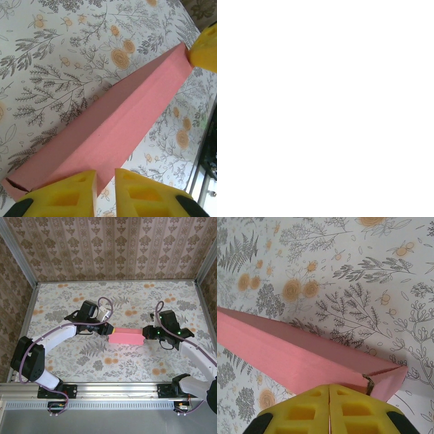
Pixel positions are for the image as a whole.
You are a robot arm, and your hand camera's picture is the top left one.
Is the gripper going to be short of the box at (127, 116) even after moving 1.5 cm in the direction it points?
Yes.
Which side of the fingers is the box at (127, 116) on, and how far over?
0.6 in to the right to line up with the box at (127, 116).
